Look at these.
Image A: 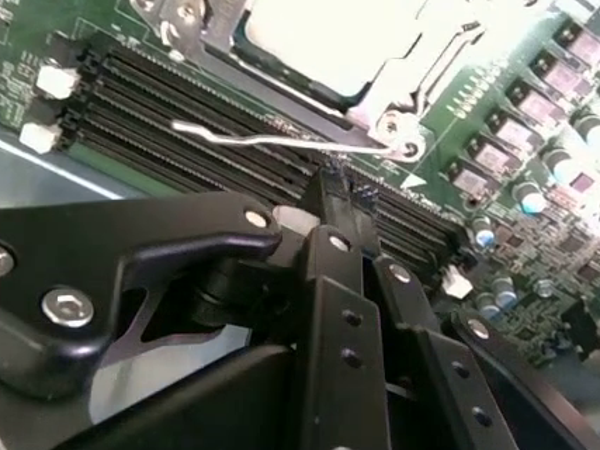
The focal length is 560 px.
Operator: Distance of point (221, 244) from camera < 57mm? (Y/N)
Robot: N
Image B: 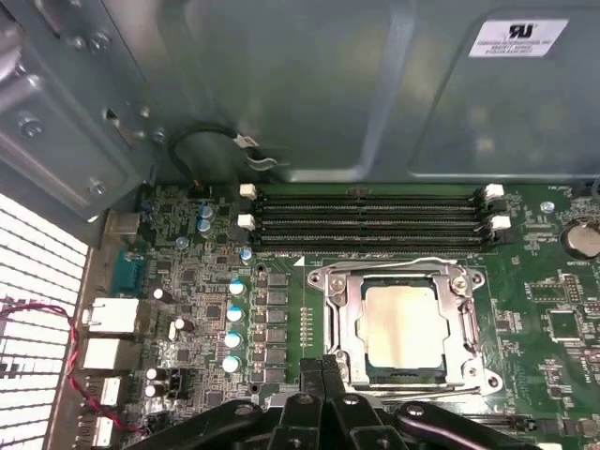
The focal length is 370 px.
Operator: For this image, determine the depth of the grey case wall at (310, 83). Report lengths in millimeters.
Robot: 163
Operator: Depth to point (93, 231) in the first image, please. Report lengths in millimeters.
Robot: 87
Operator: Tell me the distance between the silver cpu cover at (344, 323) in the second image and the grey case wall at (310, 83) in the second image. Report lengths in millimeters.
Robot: 124
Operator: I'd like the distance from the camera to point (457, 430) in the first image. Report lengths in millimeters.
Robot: 77
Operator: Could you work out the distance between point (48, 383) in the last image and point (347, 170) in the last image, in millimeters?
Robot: 190
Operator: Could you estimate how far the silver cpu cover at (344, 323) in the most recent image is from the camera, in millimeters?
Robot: 203
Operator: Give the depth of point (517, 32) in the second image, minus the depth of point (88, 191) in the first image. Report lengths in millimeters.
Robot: -52
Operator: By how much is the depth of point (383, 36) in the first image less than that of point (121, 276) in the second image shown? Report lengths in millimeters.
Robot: 53
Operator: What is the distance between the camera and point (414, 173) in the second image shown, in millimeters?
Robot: 233
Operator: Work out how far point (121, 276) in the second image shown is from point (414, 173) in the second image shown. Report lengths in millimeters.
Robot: 186
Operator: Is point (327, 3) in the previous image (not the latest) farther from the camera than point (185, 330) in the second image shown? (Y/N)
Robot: N
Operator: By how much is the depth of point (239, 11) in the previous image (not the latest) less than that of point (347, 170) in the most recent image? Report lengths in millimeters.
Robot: 78
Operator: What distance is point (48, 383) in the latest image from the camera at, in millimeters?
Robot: 160
